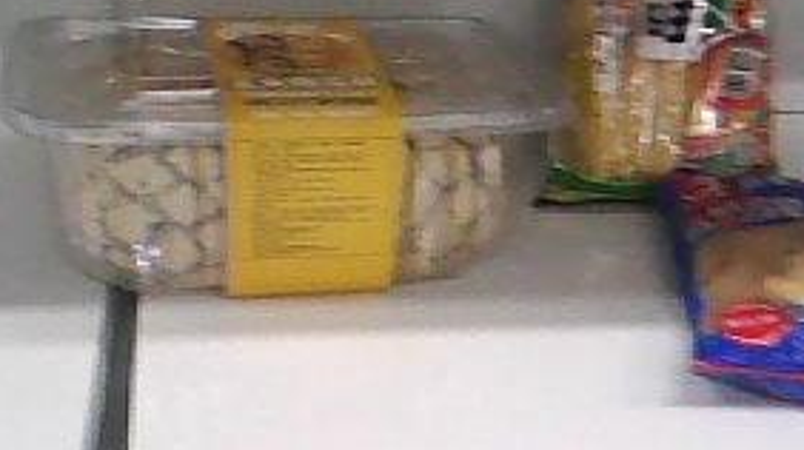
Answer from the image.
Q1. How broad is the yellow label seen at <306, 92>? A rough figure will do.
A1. 7 cm

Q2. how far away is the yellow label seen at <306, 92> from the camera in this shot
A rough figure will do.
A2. 56 cm

